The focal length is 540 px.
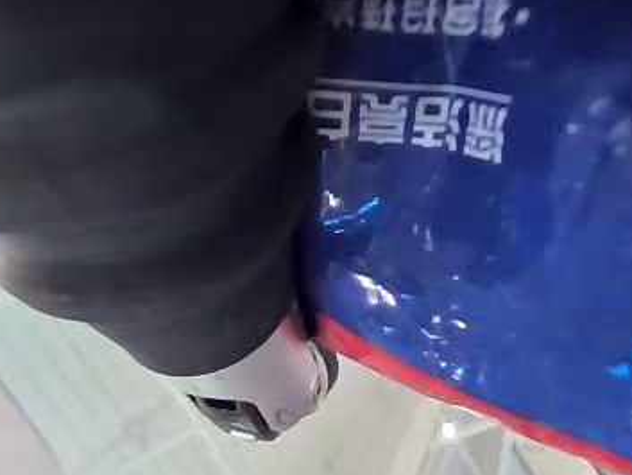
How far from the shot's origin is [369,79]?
0.229ft

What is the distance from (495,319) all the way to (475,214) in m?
0.01

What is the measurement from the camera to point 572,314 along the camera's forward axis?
0.06 metres

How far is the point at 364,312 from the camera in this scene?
78 mm

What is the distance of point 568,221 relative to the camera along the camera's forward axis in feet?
0.20

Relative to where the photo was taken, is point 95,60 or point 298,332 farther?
point 298,332

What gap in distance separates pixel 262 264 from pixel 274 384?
2.9 cm

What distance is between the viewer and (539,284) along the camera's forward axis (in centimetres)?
6.3

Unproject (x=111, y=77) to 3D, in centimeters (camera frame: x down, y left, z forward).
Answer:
(-1.5, 1.9, 5.1)

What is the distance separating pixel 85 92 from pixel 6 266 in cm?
2.8

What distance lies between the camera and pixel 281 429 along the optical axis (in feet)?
0.33

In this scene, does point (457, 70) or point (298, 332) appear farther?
point (298, 332)

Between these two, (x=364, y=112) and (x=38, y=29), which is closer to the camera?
(x=38, y=29)

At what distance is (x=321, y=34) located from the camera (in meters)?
0.07

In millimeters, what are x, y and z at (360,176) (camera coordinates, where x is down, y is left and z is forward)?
(-8, -6, 74)

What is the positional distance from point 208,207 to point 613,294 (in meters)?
0.05

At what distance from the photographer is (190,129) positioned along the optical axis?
58mm

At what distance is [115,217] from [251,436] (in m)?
0.06

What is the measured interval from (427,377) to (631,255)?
0.102ft

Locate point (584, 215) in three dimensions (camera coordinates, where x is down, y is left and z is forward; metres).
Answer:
(-0.002, -0.029, 0.060)

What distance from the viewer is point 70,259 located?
0.07 m
